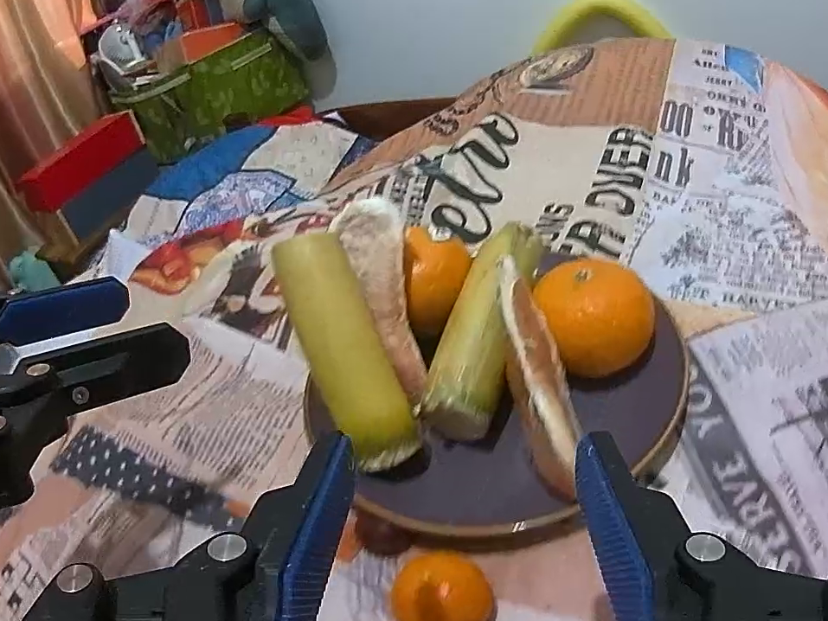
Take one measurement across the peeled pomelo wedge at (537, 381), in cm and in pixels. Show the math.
Real span ≈ 10.5 cm
Edges: (502, 258), (572, 501)
Span in the image = sqrt((572 - 502)^2 + (501 - 258)^2) = 253 px
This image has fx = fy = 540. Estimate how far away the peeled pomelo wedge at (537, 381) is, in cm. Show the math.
Distance = focal length * real span / span in the image = 540 * 10.5 / 253 = 22.4 cm
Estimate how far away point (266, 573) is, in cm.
7.2
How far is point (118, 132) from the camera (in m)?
0.93
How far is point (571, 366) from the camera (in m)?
0.25
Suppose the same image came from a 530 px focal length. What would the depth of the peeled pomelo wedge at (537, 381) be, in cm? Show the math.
Distance = focal length * real span / span in the image = 530 * 10.5 / 253 = 22.0 cm
